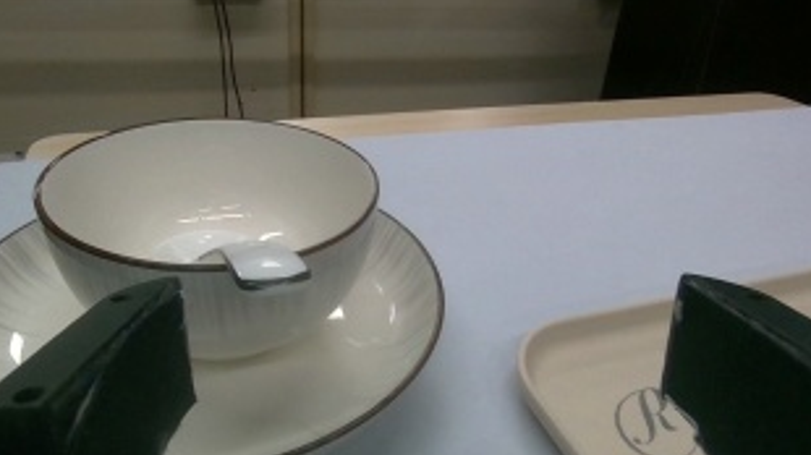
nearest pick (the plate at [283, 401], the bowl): The plate.
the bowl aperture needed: 4 inches.
